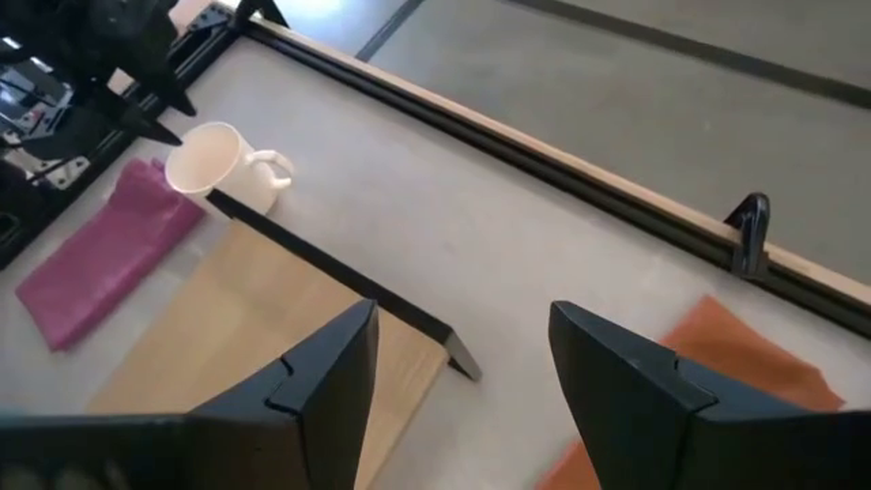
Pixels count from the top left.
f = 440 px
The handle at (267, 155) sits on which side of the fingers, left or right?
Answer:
From what I can see, left.
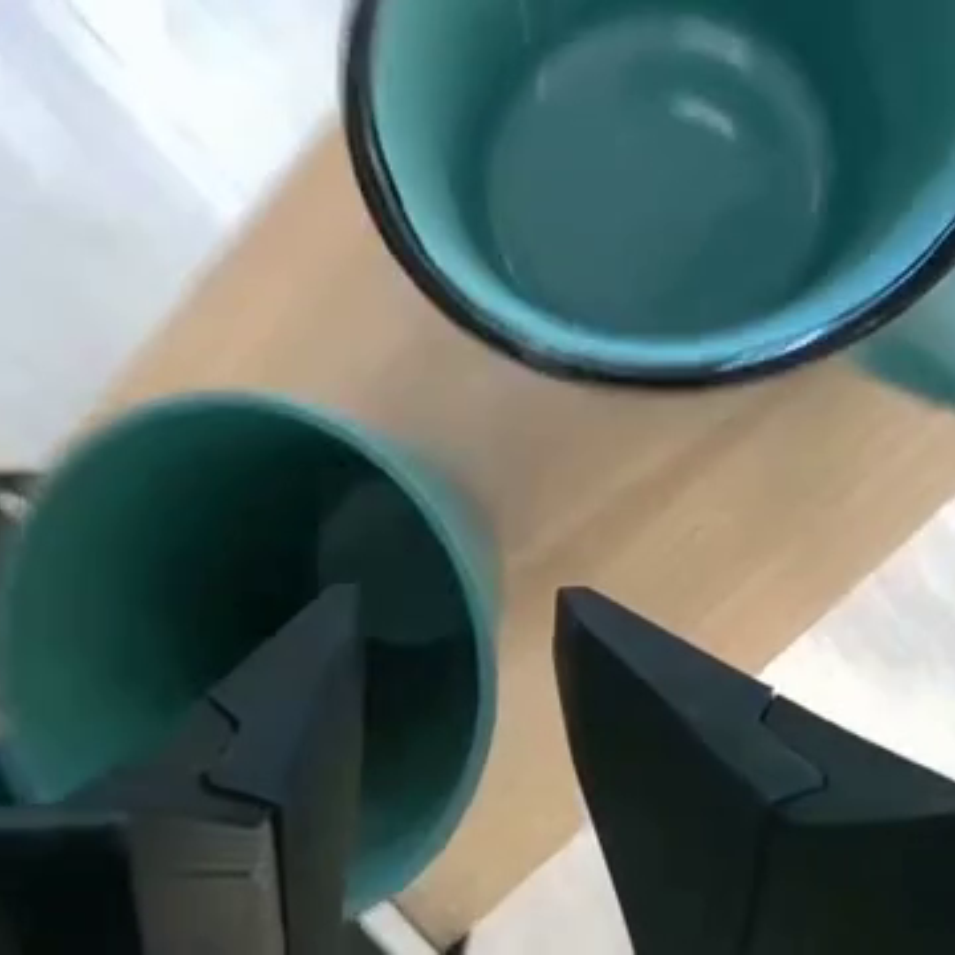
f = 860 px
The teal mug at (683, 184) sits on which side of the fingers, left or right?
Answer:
From what I can see, right.
